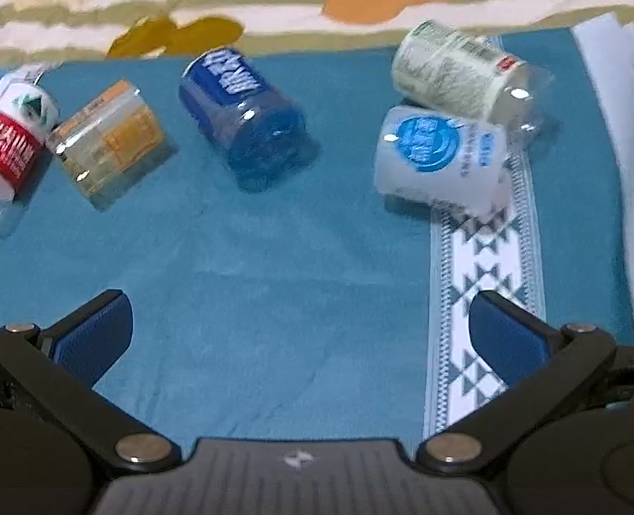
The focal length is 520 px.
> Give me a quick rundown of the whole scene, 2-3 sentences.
An open black gripper with blue pads is at the bottom of the frame, over a teal cloth with a white patterned stripe on the right. Several labelled plastic bottles or containers lie on their sides along the far part of the cloth. Behind them is a striped fabric in cream and olive with yellow and orange patches.
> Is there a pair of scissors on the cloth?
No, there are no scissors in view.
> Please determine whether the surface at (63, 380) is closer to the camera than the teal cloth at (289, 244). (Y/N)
Y
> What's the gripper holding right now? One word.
Nothing
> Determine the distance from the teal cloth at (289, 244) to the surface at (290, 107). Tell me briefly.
approx 3.5in
